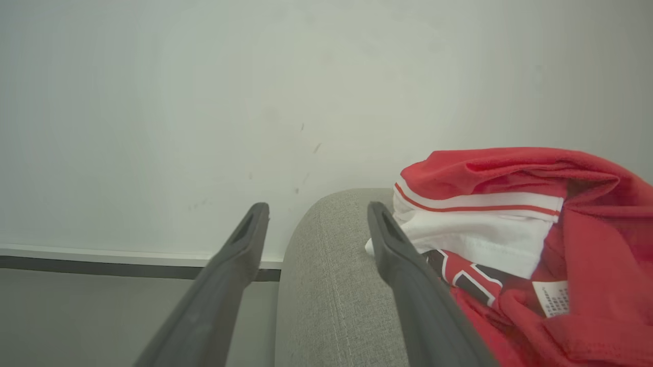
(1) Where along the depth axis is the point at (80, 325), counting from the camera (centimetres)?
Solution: Around 42.4 centimeters.
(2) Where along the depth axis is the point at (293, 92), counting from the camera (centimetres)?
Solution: Around 40.6 centimeters.
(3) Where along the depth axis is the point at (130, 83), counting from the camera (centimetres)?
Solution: Around 37.3 centimeters.
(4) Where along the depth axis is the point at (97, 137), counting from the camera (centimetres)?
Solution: Around 40.2 centimeters.
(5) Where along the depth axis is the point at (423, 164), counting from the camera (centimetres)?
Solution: Around 22.5 centimeters.
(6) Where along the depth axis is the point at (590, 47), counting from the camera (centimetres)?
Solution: Around 41.0 centimeters.
